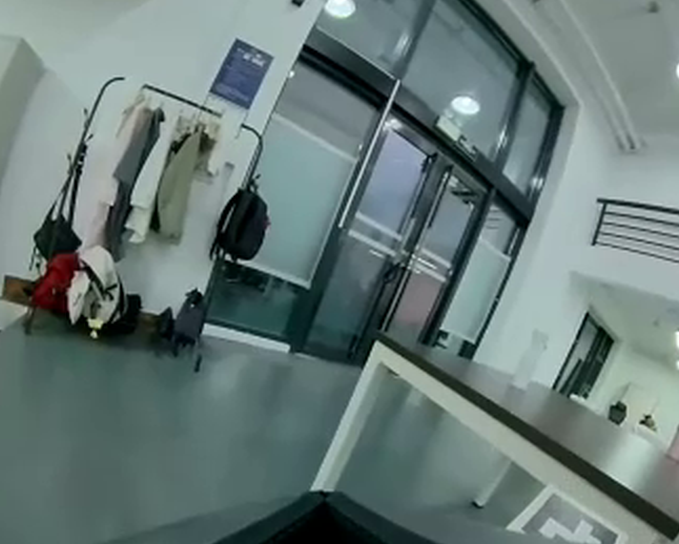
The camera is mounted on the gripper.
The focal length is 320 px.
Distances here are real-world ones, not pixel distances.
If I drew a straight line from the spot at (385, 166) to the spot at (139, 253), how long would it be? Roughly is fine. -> Approximately 230 centimetres.
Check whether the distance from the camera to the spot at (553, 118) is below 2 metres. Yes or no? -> No.
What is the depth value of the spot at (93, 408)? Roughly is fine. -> Approximately 103 centimetres.
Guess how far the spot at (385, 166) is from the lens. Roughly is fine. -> Approximately 314 centimetres.
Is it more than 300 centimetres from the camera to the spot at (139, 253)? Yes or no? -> No.
